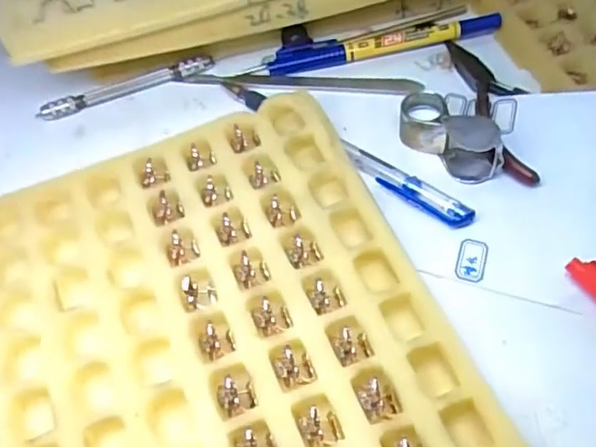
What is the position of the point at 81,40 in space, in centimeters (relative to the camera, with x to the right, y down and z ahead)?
(-10.7, -9.1, 27.7)

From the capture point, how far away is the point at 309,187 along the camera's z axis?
273 millimetres

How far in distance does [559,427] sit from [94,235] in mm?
220

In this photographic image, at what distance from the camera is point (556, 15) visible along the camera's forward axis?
33.1 cm

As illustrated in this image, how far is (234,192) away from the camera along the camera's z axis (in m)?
0.275

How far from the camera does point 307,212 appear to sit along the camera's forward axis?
0.876 ft

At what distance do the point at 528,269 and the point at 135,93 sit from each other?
0.791 feet

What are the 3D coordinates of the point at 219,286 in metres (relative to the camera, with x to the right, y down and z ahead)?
(-0.035, 0.028, 0.248)

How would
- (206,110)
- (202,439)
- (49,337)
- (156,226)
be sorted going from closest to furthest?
1. (202,439)
2. (49,337)
3. (156,226)
4. (206,110)

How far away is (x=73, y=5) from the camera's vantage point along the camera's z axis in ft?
0.926

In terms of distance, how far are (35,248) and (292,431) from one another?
0.149 metres

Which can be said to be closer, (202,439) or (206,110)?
(202,439)

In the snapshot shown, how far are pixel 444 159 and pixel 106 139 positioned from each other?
0.192m

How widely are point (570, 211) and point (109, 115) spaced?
0.850 feet

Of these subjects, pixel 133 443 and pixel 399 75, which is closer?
pixel 133 443

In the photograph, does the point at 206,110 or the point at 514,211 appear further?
the point at 206,110

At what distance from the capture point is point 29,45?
27.5cm

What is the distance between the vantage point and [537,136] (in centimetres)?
29.6

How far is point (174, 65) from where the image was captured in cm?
33.8

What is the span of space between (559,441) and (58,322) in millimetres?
212

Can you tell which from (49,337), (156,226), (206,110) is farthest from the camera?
(206,110)

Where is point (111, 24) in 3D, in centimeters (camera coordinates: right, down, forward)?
(-9.4, -10.0, 28.1)

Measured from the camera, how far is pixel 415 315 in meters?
0.238
